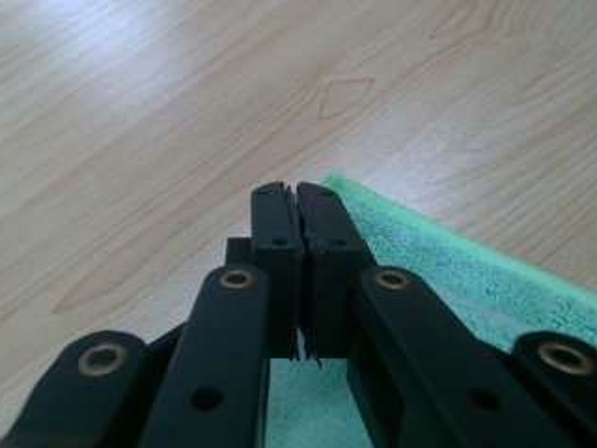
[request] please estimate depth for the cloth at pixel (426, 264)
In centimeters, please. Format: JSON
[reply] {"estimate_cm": 13.1}
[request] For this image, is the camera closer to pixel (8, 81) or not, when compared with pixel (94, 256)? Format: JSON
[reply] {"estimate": false}
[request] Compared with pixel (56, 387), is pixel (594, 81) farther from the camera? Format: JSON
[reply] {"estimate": true}
